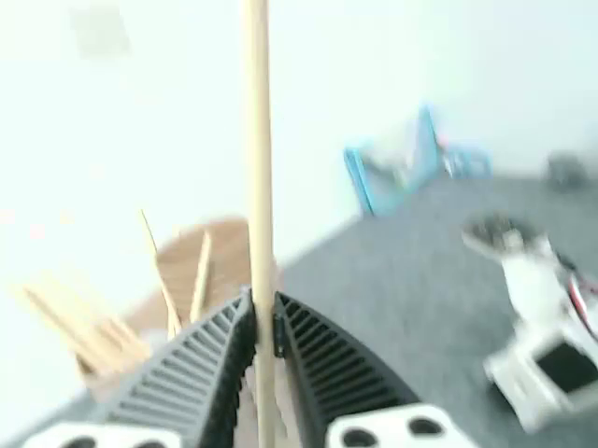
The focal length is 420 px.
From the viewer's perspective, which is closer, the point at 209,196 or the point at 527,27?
the point at 209,196

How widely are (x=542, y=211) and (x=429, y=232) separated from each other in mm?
157

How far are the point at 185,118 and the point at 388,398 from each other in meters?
0.494

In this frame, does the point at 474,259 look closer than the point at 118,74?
No

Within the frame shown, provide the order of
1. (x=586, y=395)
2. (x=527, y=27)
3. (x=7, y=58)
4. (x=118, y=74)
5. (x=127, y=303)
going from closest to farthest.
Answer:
(x=586, y=395) → (x=7, y=58) → (x=118, y=74) → (x=127, y=303) → (x=527, y=27)

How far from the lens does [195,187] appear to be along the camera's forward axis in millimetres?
550

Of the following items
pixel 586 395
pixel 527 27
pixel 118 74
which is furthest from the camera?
pixel 527 27

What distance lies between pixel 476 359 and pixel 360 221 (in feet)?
1.228

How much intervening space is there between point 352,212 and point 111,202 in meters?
0.402

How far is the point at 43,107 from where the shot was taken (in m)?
0.432

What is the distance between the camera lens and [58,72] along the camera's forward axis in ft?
1.423

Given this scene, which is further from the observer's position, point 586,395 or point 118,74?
point 118,74

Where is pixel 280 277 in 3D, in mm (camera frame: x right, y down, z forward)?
(-25, 80, 632)

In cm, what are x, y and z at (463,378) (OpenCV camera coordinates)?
(14.9, 13.8, 38.0)

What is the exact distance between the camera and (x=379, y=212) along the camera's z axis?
29.70 inches

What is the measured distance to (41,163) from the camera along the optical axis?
440mm

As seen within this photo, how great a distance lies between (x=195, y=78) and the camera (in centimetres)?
51.9

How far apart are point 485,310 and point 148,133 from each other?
0.429 m

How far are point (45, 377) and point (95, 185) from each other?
0.226 metres

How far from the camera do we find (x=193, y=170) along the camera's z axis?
0.544m

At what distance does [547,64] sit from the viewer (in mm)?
641

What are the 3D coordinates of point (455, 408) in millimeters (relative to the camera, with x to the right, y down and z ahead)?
(133, 154, 355)

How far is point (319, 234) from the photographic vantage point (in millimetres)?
701
